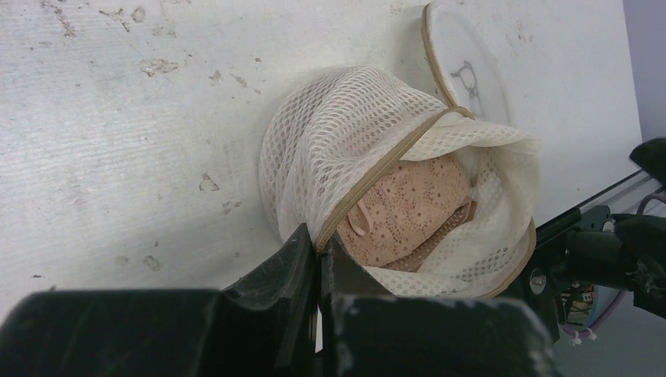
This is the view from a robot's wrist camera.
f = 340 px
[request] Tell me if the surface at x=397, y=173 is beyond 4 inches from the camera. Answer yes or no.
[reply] yes
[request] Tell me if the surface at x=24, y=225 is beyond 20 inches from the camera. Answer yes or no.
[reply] no
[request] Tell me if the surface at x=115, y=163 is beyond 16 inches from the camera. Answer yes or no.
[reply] no
